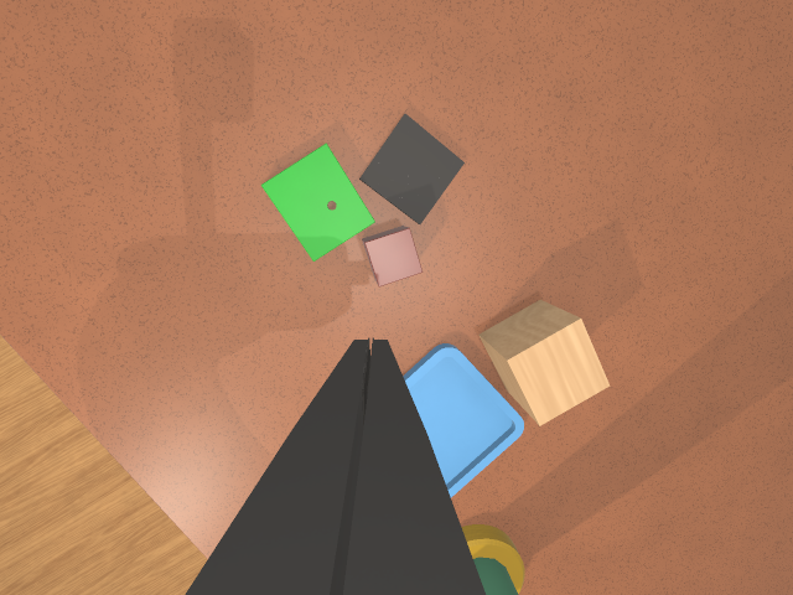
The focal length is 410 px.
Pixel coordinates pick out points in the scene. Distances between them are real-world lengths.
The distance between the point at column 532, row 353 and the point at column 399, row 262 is 10.9 cm.
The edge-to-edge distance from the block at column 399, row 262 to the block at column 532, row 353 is 7.8 cm.
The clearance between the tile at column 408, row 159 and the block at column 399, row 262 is 0.8 cm.
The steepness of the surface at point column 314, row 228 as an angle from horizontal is 0°.
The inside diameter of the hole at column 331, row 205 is 0.6 cm.
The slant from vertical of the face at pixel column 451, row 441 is 90°.
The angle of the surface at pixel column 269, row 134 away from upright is 90°.
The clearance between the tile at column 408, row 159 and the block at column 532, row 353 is 10.2 cm.
